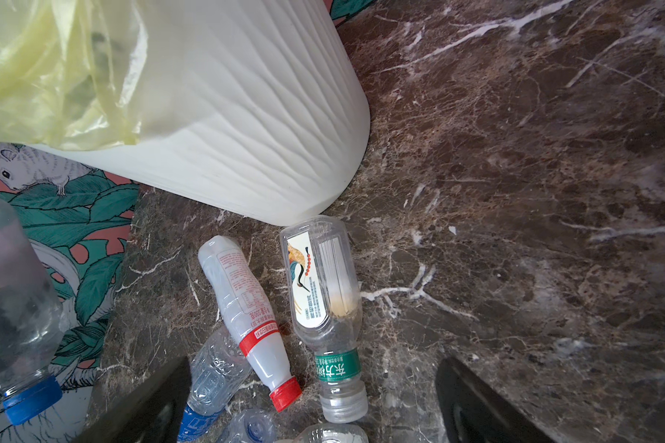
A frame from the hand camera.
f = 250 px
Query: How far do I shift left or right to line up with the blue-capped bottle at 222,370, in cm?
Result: Left: 9.5 cm.
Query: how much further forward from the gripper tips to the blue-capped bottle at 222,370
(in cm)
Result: 10.8 cm.
